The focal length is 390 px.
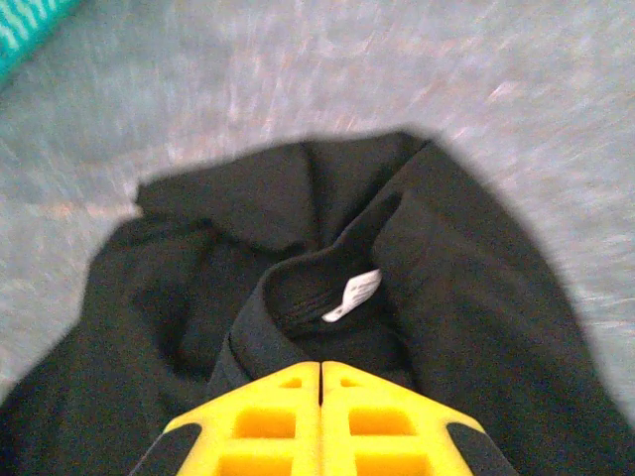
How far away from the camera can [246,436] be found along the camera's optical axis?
0.072m

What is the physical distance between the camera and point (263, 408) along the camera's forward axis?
0.071 meters

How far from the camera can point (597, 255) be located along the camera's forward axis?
20.8 cm

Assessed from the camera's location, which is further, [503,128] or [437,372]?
[503,128]

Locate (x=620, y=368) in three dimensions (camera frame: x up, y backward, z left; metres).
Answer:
(-0.066, -0.189, -0.147)

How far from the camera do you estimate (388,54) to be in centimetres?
26.5

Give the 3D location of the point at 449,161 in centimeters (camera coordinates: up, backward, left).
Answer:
(4.2, -21.9, -7.3)

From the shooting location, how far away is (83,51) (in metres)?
0.292

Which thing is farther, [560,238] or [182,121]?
[182,121]

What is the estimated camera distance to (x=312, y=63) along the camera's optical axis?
10.57 inches

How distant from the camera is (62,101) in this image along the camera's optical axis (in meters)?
0.278

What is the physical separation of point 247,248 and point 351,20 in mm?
189

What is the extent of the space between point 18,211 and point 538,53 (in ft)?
1.173

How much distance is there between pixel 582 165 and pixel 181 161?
0.247 meters

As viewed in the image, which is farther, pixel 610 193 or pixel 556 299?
pixel 610 193

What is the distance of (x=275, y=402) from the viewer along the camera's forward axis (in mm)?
71

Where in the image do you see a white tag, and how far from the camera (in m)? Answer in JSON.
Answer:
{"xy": [354, 296], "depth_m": 0.183}
